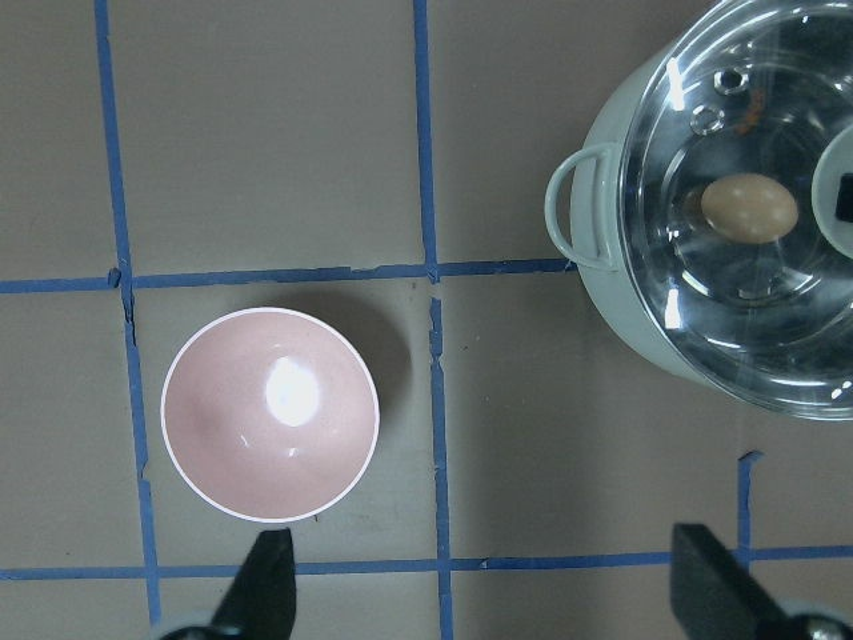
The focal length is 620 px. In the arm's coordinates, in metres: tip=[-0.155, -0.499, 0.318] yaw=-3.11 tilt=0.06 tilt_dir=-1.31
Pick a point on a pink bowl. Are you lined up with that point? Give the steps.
Pink bowl: at (271, 406)
Going straight down, the gripper lands at: (455, 374)
Offset right in the image ≈ -0.144 m
Offset up in the image ≈ -0.020 m
Image right, in the arm's axes = (cos(yaw), sin(yaw)) = (cos(-3.11), sin(-3.11)) = (-1.000, -0.032)
Image up, in the arm's axes = (-sin(yaw), cos(yaw)) = (0.032, -1.000)
Move = offset right * image right + offset up * image up = -0.144 * (-1.000, -0.032) + (-0.020) * (0.032, -1.000) = (0.143, 0.025) m
Target = tip + move = (-0.155, -0.499) + (0.143, 0.025) = (-0.012, -0.474) m
Length of the move = sqrt(0.143^2 + 0.025^2) = 0.145 m
Lined up (within 0.02 m)? 0.145 >= 0.02, so no
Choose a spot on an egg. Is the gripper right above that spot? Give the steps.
Egg: at (748, 207)
Going straight down, the gripper lands at: (455, 374)
Offset right in the image ≈ 0.181 m
Offset up in the image ≈ 0.111 m
Image right, in the arm's axes = (cos(yaw), sin(yaw)) = (cos(-3.11), sin(-3.11)) = (-1.000, -0.032)
Image up, in the arm's axes = (-sin(yaw), cos(yaw)) = (0.032, -1.000)
Move = offset right * image right + offset up * image up = 0.181 * (-1.000, -0.032) + 0.111 * (0.032, -1.000) = (-0.177, -0.117) m
Target = tip + move = (-0.155, -0.499) + (-0.177, -0.117) = (-0.332, -0.616) m
Length of the move = sqrt((-0.177)^2 + (-0.117)^2) = 0.212 m
Lined up (within 0.02 m)? 0.212 >= 0.02, so no
